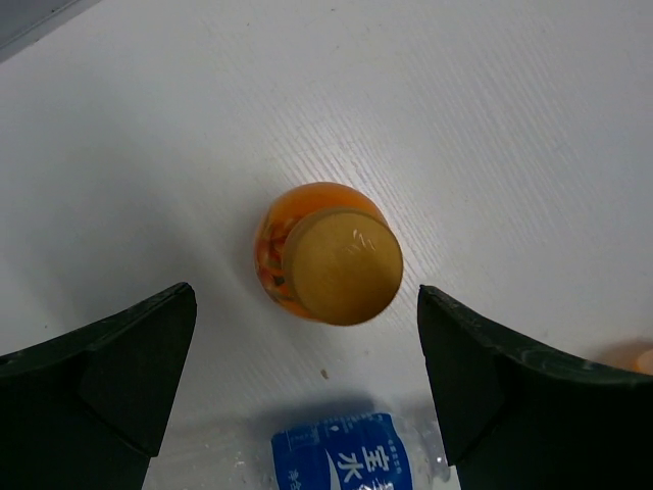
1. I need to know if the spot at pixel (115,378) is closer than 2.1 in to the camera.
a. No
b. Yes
a
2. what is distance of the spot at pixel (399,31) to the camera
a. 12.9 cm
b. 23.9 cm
b
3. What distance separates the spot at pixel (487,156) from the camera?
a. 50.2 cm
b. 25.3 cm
b
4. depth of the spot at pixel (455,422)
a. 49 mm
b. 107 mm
b
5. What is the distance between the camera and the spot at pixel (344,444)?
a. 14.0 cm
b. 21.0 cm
b
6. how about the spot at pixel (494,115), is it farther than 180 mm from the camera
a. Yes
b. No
a
